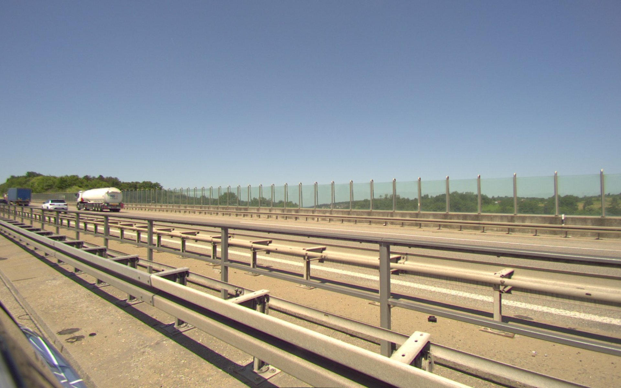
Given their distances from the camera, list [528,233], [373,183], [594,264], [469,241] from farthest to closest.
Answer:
1. [373,183]
2. [528,233]
3. [469,241]
4. [594,264]

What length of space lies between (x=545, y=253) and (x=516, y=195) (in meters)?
9.83

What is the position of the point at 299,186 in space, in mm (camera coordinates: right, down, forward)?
(-589, -599, 31541)

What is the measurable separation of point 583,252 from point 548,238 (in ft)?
20.3

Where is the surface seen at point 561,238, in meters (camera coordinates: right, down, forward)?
(13.42, 2.31, 16.95)

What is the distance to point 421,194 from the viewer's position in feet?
76.9

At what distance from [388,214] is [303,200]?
9.45 m

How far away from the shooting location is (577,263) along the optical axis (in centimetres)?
894

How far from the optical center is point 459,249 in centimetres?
1189

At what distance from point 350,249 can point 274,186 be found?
23.8 m

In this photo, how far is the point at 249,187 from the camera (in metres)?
36.6

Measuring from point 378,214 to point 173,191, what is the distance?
3452 cm

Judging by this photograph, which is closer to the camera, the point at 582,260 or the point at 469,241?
the point at 582,260

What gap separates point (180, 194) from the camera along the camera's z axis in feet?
155

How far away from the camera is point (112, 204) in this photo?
42703 mm

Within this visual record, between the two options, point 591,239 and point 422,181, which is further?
point 422,181

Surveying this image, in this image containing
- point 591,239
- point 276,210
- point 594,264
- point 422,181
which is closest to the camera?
point 594,264

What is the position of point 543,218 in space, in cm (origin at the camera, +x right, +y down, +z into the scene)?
(1370, 142, 1861)

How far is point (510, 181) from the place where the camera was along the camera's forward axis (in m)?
19.9

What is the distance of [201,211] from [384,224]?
24823mm

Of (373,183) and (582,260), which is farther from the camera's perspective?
(373,183)

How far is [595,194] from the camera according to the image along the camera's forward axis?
17270mm

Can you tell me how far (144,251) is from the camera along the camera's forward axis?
8719 millimetres
